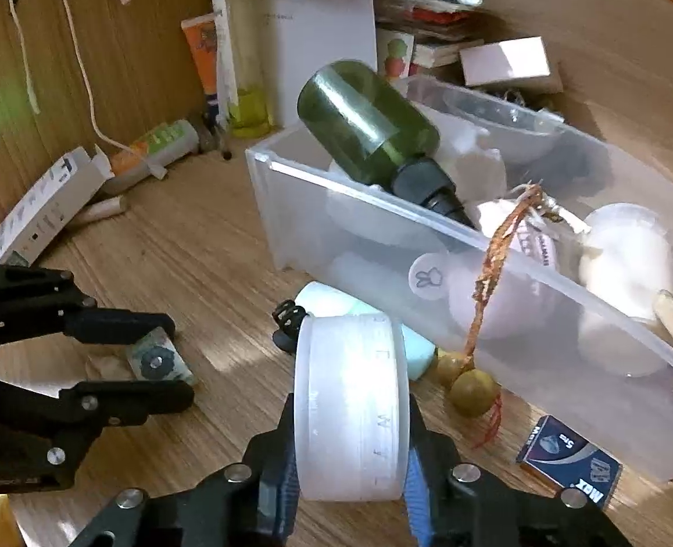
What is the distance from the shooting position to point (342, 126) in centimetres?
13.6

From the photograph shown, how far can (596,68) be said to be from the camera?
21.5 cm

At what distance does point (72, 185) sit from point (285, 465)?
289 millimetres

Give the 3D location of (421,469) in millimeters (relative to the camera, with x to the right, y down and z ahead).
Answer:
(21, 47, 76)

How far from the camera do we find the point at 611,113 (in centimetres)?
22.8

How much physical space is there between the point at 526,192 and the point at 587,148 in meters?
0.11

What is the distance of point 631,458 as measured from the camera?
0.11 meters

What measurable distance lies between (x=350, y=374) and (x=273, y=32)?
33.0cm

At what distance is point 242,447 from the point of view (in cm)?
13.7

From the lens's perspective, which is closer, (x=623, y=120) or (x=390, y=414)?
(x=390, y=414)

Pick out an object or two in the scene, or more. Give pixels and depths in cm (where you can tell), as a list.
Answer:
- blue box [572, 463]: 11.2 cm
- clear plastic bin [557, 350]
- white round jar [354, 396]: 9.0 cm

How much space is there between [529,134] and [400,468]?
0.745ft

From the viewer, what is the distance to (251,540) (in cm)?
5.8

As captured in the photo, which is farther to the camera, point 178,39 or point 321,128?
point 178,39

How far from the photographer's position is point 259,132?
1.118 ft

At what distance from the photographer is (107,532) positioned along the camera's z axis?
48 millimetres

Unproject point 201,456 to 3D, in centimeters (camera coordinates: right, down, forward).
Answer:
(-6.0, 7.8, 13.4)

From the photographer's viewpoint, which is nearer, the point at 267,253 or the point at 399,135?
the point at 399,135
